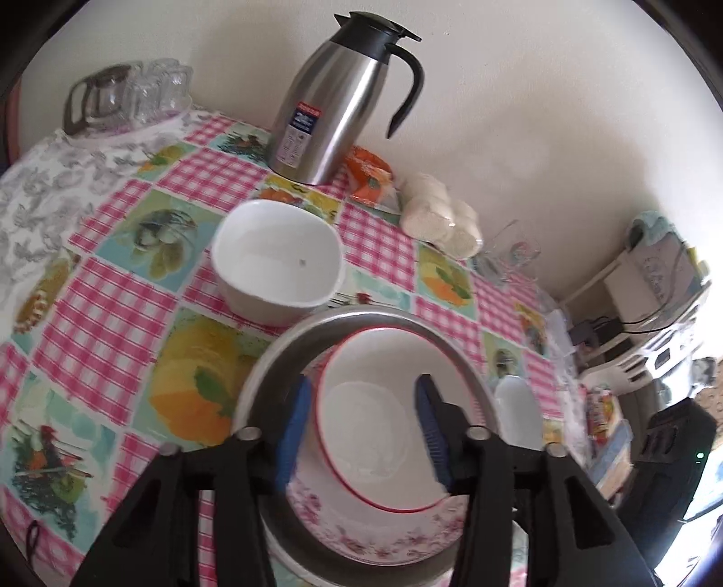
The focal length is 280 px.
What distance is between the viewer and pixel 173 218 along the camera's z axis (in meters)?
0.242

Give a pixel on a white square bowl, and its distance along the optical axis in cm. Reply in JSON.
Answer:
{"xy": [275, 267], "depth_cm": 27.7}

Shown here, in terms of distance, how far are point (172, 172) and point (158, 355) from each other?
25.0 cm

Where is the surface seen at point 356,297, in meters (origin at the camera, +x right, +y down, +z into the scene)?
(-0.005, -0.015, 0.309)

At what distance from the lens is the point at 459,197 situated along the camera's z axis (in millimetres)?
535

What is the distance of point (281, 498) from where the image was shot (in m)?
0.126

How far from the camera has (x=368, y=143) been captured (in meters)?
0.465

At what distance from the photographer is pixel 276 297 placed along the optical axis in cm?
26.1

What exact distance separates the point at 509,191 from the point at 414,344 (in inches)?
19.68

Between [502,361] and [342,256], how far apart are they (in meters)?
0.301

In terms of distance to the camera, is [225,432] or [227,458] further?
[225,432]

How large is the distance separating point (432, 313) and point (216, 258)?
27.2cm

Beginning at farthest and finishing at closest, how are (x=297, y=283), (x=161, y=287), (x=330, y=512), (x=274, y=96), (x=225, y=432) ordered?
(x=274, y=96), (x=297, y=283), (x=161, y=287), (x=225, y=432), (x=330, y=512)

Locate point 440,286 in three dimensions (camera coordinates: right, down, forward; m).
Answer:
(0.118, -0.035, 0.396)

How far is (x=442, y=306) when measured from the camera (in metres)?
0.376

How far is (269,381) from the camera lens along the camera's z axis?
6.44 inches

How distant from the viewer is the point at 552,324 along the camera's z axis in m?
0.550

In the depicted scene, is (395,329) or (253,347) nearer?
(395,329)
